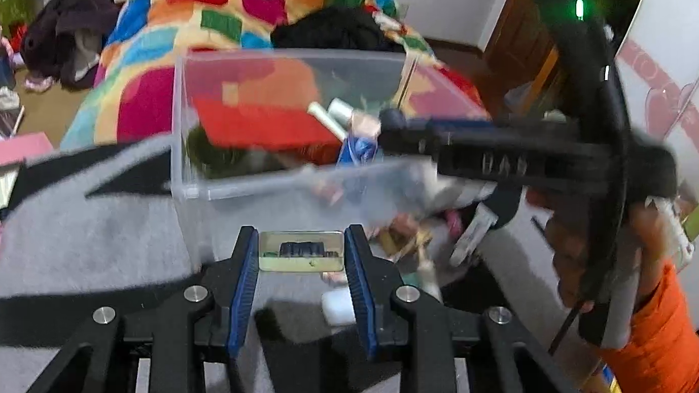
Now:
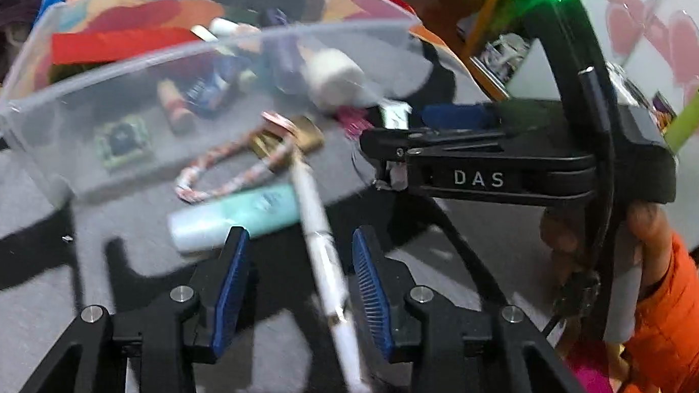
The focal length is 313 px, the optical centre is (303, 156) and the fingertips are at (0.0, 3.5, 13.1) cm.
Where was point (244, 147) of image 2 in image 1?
[373, 238]
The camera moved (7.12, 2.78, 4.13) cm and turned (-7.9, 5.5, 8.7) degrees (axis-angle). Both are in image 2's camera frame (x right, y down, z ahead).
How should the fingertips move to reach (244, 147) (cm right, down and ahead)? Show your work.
Same point in image 1: (373, 238)
Lens distortion: small
Corrected for the turn = (373, 238) rotated by (7.9, -5.5, -8.7) degrees = (349, 184)
Parallax in x = 349 − 244 = 105 px
Pixels from centre = 349 − 303 = 46 px
Depth = (focal length × move right − pixels from centre × move ahead) ÷ parallax = (313 × 7.12 − 46 × 4.13) ÷ 105 = (2228.56 − 189.98) ÷ 105 = 2038.58 ÷ 105 = 19.4 cm
Right of the camera = (x − centre x) × depth ÷ focal length = (244 − 303) × 19.4 ÷ 313 = -3.7 cm
Down from the camera = (y − centre y) × depth ÷ focal length = (147 − 156) × 19.4 ÷ 313 = -0.6 cm
Offset = (right, down, depth) − fingertips = (-3.7, -0.6, 19.4) − (0.0, 3.5, 13.1) = (-3.7, -4.1, 6.3) cm
Between the fingers? no
